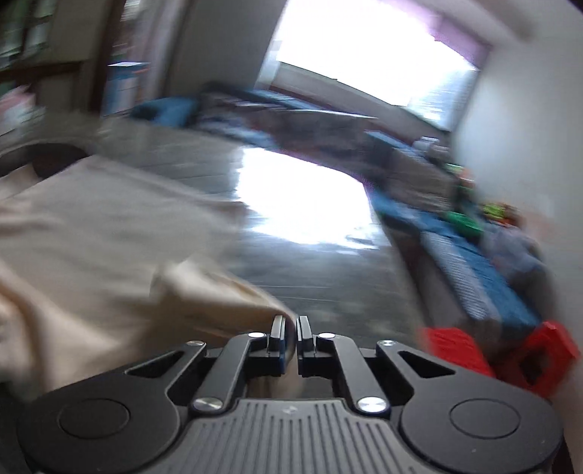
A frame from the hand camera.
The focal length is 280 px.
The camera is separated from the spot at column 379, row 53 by 223.4 centimeters.
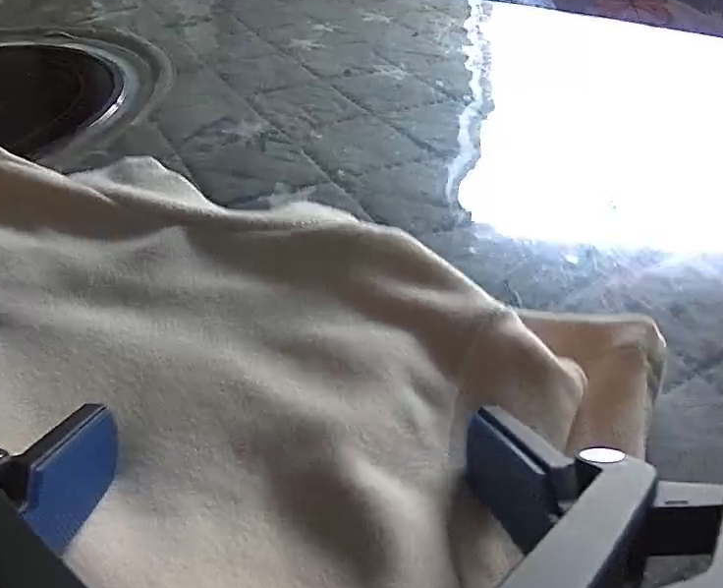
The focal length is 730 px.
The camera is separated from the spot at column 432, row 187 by 29.3 centimeters.
